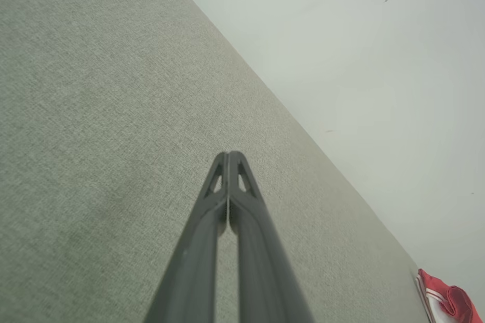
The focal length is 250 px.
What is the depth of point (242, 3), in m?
0.529
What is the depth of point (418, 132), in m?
0.606
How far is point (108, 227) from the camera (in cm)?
14.1
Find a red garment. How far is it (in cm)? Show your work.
Location: (456, 304)
Edges: (441, 307), (463, 290)
Span in the image = √((463 − 441)² + (307 − 290)²) = 28 px
True span ≈ 5.1 cm
Distance from the camera = focal length × true span ÷ span in the image = 250 × 5.1 ÷ 28 = 45.5 cm
